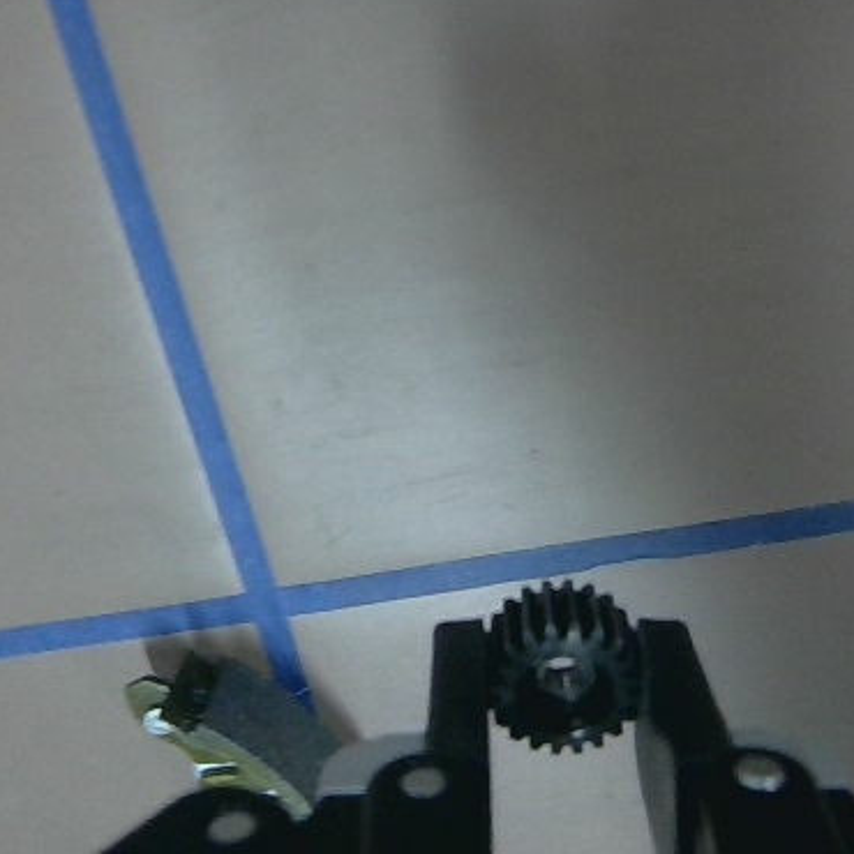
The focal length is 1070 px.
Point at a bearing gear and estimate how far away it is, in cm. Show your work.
Position in the image: (566, 652)
Opposite edges: (492, 667), (638, 667)
Apparent size = 638 - 492 = 146 px
Actual size ~ 2.0 cm
Distance = focal length * actual size / apparent size = 1070 * 2.0 / 146 = 14.7 cm
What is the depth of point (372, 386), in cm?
30.0
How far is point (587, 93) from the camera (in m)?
0.27
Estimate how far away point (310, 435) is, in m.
0.30
